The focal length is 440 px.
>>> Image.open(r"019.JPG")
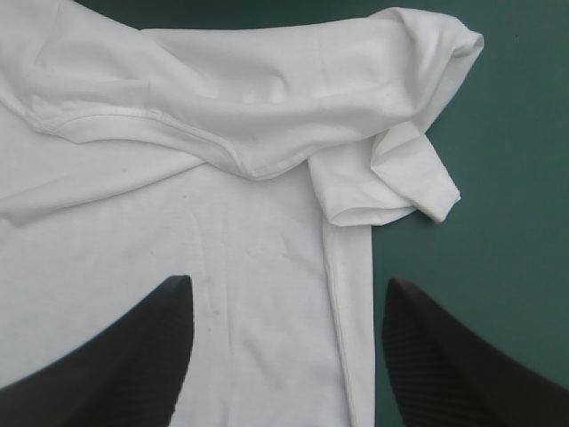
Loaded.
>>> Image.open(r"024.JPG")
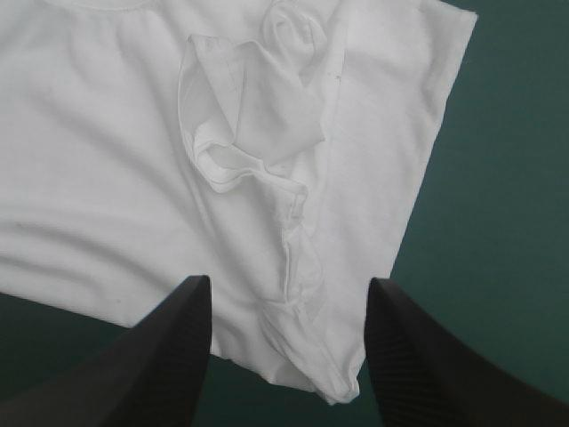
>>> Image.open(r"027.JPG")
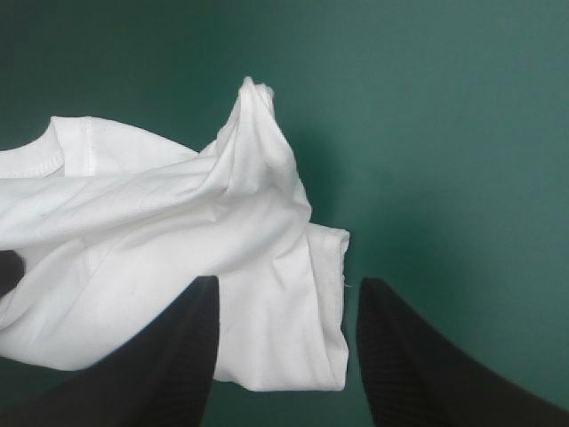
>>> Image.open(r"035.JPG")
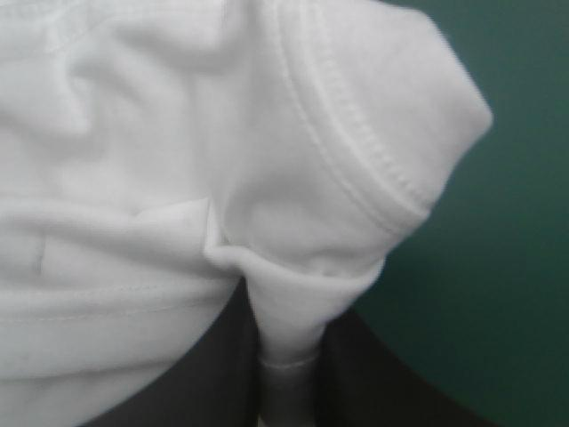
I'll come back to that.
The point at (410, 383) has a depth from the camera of 0.072 meters.
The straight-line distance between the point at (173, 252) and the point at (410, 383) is 0.077 meters.
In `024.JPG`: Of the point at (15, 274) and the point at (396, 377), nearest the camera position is the point at (396, 377).
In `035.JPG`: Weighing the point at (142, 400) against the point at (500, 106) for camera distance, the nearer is the point at (142, 400).
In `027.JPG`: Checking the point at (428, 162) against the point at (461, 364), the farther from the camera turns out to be the point at (428, 162).
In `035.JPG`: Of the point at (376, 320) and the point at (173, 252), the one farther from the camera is the point at (376, 320).
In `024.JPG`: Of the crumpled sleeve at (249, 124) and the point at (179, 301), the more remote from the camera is the crumpled sleeve at (249, 124).
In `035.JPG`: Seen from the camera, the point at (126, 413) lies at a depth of 0.061 meters.
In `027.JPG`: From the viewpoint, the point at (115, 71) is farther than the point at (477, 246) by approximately 0.065 meters.
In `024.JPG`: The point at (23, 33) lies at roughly 0.302 meters from the camera.
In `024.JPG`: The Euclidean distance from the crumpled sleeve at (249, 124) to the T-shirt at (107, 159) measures 0.099 meters.
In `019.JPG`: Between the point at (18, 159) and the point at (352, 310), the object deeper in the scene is the point at (18, 159).
